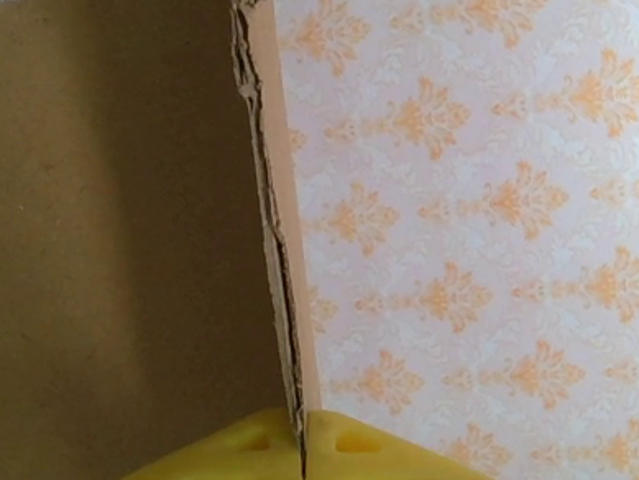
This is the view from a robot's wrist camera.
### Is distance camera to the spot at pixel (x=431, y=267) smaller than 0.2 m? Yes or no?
no

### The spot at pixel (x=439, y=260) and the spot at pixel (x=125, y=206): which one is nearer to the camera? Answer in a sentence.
The spot at pixel (x=125, y=206) is nearer.

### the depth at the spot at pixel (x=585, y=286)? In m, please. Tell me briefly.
0.49 m.

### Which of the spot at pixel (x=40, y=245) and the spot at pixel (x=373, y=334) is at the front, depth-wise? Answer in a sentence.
The spot at pixel (x=40, y=245) is nearer.

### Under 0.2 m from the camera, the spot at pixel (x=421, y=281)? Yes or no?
no

